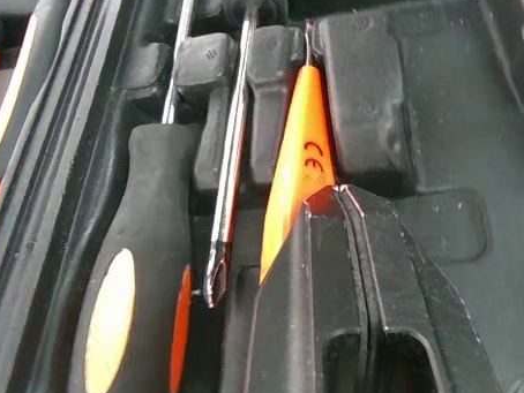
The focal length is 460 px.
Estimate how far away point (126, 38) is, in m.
0.15
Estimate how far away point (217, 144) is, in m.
0.12
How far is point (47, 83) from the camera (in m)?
0.14
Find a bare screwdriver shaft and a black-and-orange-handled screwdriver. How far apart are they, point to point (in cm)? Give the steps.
Bare screwdriver shaft: at (216, 274), depth ≈ 10.9 cm
Black-and-orange-handled screwdriver: at (132, 332), depth ≈ 9.9 cm
Gap in the image plane ≈ 2.0 cm
Depth gap = 10.9 − 9.9 = 1.0 cm
Distance = √(gap in the image plane² + depth gap²) = √(2.0² + 1.0²) = 2.2 cm
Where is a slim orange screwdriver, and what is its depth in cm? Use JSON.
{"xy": [304, 171], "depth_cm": 12.7}
